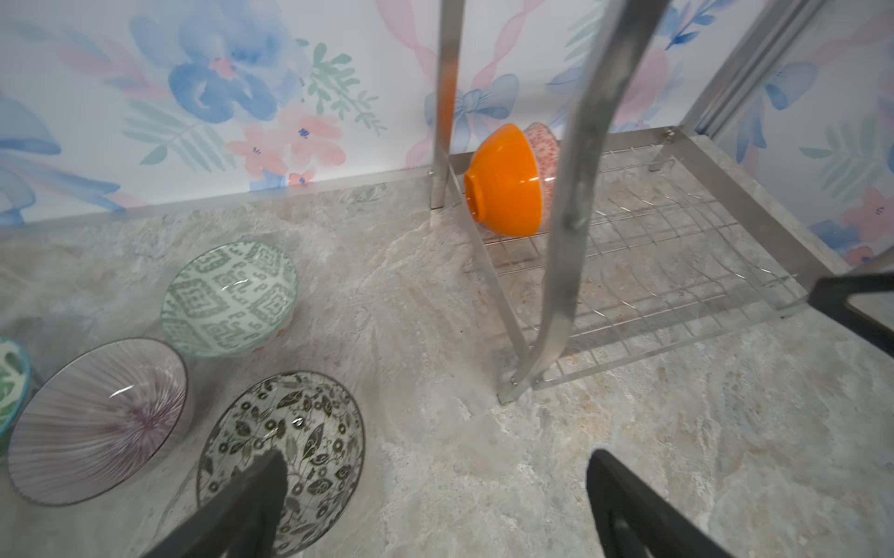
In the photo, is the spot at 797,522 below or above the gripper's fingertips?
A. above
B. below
B
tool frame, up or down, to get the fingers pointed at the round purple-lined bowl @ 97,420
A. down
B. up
A
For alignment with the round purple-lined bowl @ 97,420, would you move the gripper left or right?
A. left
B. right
A
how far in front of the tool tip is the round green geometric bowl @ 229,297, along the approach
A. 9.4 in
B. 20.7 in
A
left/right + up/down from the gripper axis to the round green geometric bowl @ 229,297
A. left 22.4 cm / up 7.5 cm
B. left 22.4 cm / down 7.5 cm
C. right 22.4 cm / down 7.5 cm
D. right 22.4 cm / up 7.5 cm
B
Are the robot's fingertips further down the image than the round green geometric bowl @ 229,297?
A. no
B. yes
B
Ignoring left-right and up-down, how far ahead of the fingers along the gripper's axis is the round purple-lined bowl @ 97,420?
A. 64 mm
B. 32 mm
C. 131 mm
C
